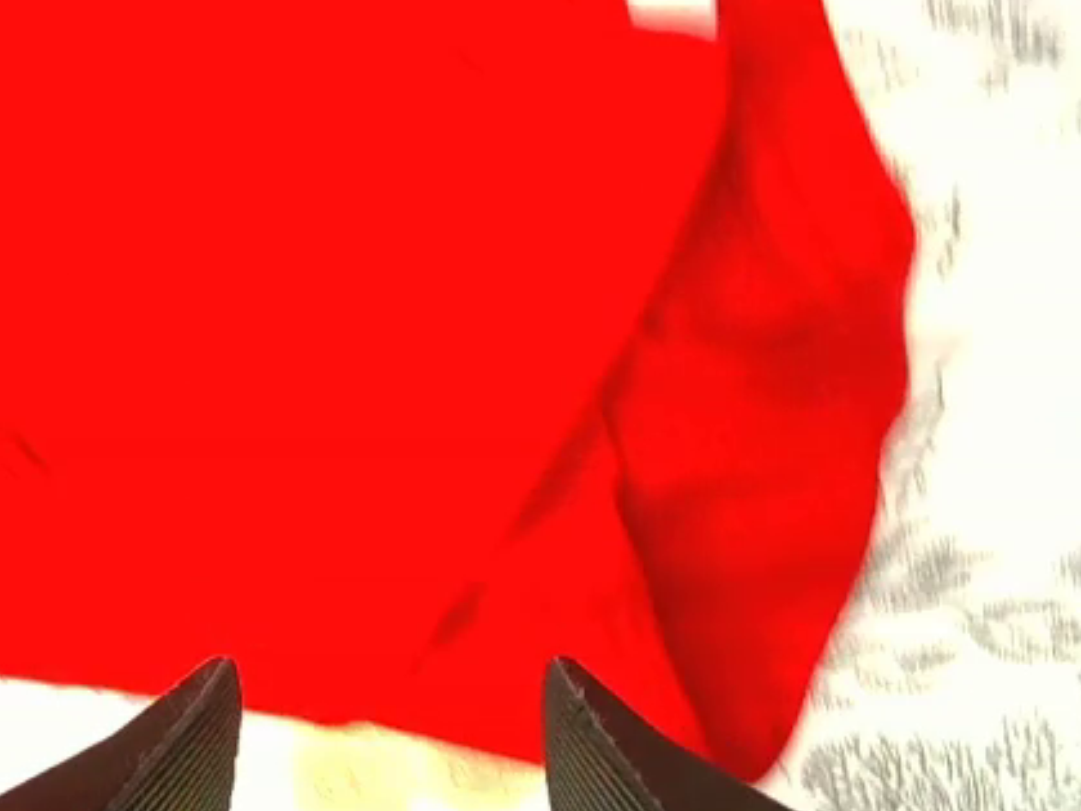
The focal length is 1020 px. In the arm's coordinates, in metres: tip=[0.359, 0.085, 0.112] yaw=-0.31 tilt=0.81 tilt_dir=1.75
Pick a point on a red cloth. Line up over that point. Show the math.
Red cloth: at (83, 302)
Spot straight below the gripper: (570, 571)
Offset right in the image ≈ -0.137 m
Offset up in the image ≈ 0.062 m
Image right, in the arm's axes = (cos(yaw), sin(yaw)) = (cos(-0.31), sin(-0.31)) = (0.952, -0.305)
Image up, in the arm's axes = (-sin(yaw), cos(yaw)) = (0.305, 0.952)
Move = offset right × image right + offset up × image up = -0.137 × (0.952, -0.305) + 0.062 × (0.305, 0.952) = (-0.112, 0.101) m
Goal = tip + move = (0.359, 0.085) + (-0.112, 0.101) = (0.247, 0.186) m
Length of the move = √((-0.112)² + 0.101²) = 0.151 m
Lined up to begin with (within 0.02 m)? 0.151 ≥ 0.02, so no
